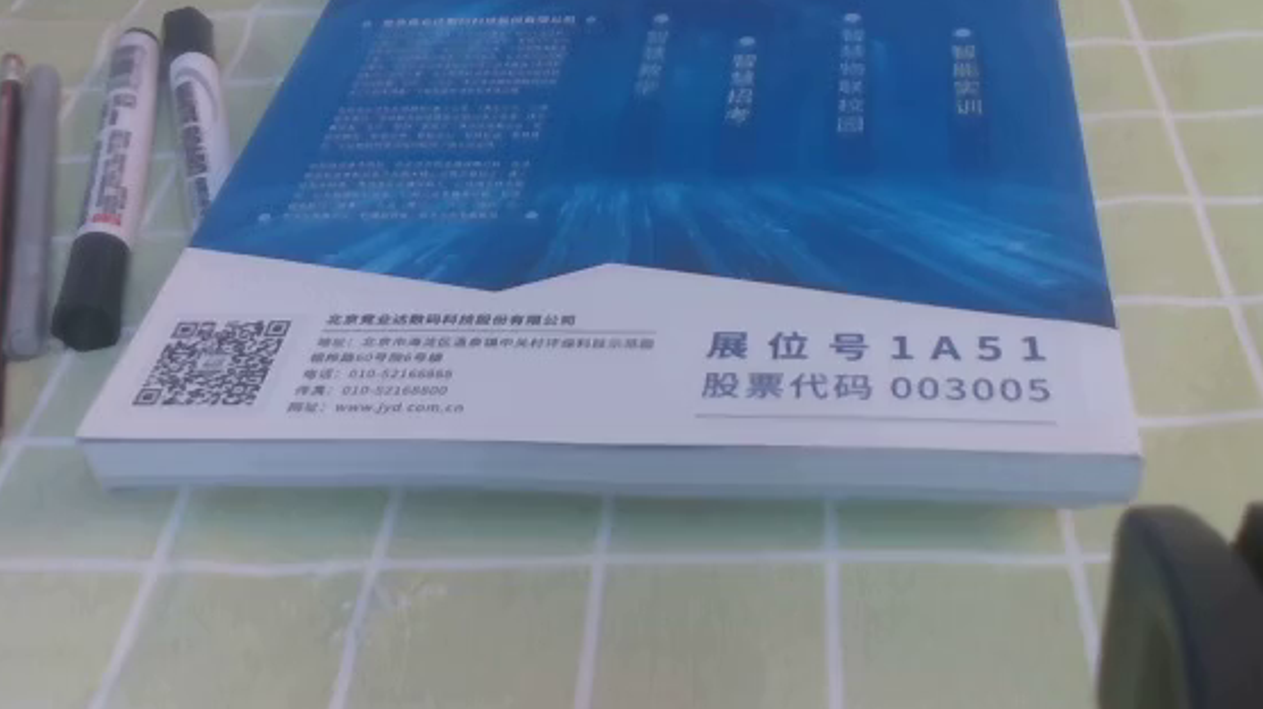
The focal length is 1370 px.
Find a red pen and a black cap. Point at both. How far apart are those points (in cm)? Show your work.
Red pen: pixel (12, 71), depth ≈ 44.8 cm
Black cap: pixel (89, 310), depth ≈ 34.6 cm
Difference across the image ≈ 10.6 cm
Depth difference = 44.8 - 34.6 = 10.2 cm
Distance = sqrt(difference across the image^2 + depth difference^2) = sqrt(10.6^2 + 10.2^2) = 14.7 cm
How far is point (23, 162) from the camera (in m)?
0.407
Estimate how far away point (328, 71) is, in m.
0.381
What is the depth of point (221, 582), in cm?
28.9
